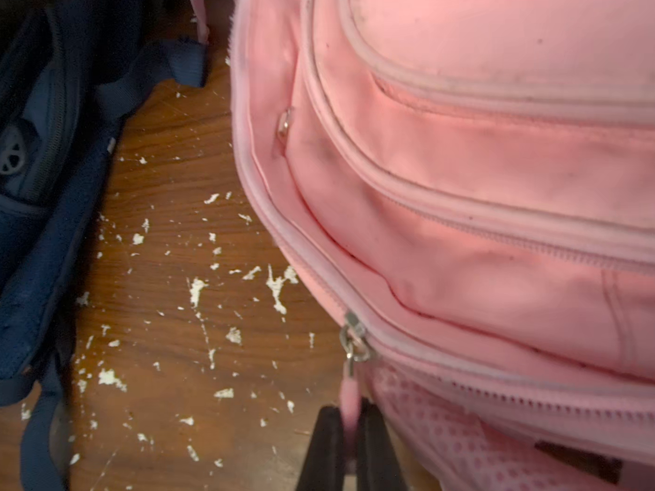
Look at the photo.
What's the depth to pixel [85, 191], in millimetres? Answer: 207 mm or so.
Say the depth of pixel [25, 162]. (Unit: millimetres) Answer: Roughly 184 mm.
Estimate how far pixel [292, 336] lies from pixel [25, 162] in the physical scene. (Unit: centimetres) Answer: 18.6 cm or so.
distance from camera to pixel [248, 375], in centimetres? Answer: The depth is 16.7 cm.
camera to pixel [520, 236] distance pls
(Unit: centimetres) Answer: I'd estimate 8.5 cm.
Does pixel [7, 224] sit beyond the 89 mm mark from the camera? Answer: yes
